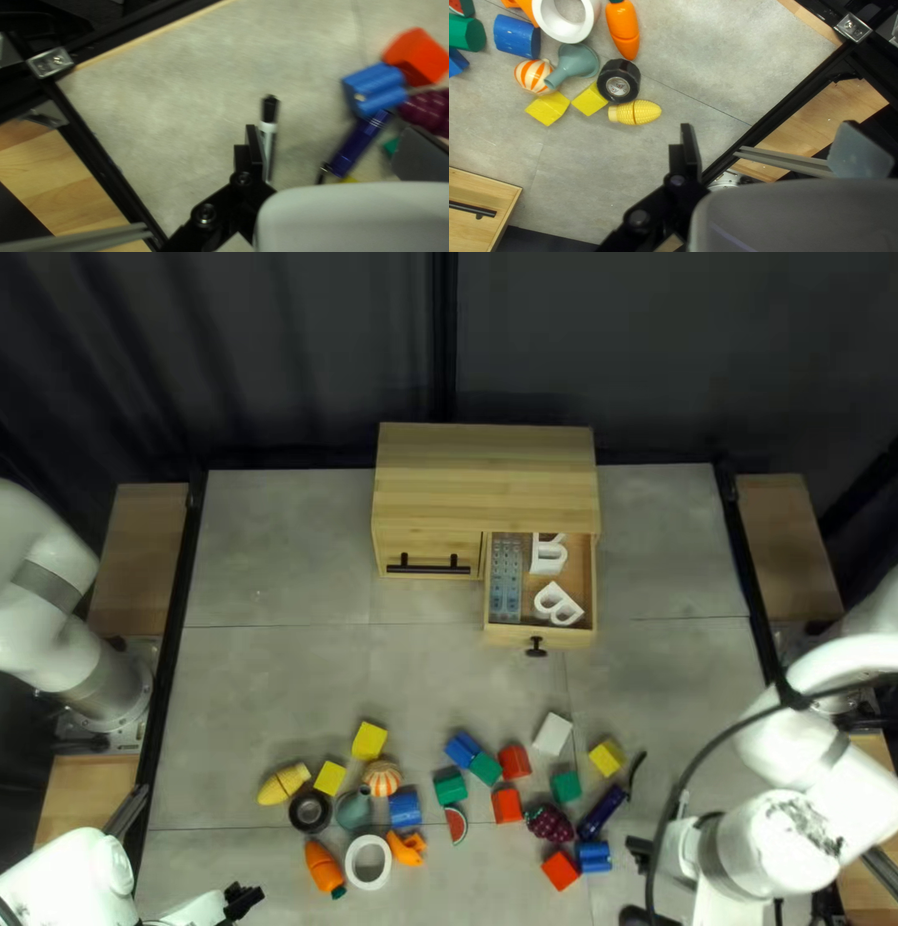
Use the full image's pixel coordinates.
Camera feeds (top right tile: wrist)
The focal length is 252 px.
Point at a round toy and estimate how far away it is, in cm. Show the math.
Pixel: (531, 74)
Opposite edges: (532, 60), (535, 93)
Span in the image = √((535 - 532)² + (93 - 60)²) = 33 px
True span ≈ 4.1 cm
Distance from the camera = focal length · true span / span in the image = 252 · 4.1 / 33 = 31.3 cm
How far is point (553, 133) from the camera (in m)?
0.441
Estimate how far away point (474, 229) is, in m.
0.478
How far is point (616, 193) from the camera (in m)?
0.569
